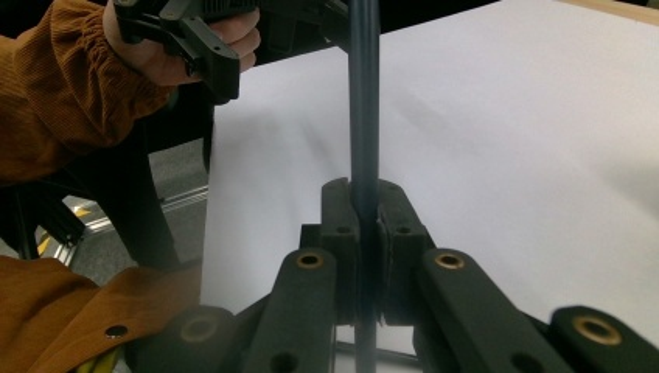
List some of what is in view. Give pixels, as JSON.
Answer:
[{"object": "dark stick", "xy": [361, 109]}]

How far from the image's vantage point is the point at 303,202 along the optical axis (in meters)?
0.266

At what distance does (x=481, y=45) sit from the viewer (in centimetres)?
41.6

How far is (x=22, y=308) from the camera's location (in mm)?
273

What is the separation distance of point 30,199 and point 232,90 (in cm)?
147.2

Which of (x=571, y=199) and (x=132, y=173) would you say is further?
(x=132, y=173)

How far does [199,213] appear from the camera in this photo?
4.370ft

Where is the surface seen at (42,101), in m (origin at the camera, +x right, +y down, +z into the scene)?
(-0.253, -0.074, 0.295)

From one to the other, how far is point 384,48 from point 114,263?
4.143ft

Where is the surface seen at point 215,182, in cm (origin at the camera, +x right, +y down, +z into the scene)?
(-10.4, -0.2, 31.0)

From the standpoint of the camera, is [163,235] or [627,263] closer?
[627,263]

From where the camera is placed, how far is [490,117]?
30.1 cm

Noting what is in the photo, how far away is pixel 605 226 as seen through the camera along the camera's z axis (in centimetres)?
19.8

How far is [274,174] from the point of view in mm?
300

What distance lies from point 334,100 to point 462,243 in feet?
0.760

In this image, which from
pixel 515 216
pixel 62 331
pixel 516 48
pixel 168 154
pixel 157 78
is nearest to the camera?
pixel 515 216

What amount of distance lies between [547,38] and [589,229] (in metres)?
0.300

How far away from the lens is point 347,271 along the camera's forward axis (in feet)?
0.234
